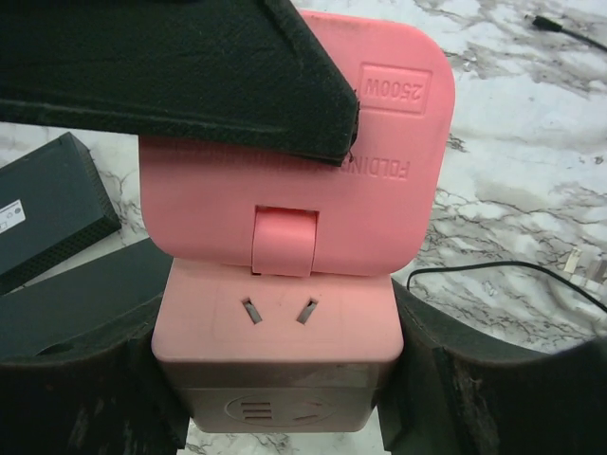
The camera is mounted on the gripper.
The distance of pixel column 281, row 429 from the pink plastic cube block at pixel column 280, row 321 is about 4.8 cm.
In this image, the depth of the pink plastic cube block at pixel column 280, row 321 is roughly 8.8 cm.
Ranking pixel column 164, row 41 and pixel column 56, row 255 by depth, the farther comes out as pixel column 56, row 255.
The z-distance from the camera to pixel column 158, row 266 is 26.9 cm.
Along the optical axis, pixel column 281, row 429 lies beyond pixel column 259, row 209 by 3.1 cm.
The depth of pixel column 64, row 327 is 26.0 cm.
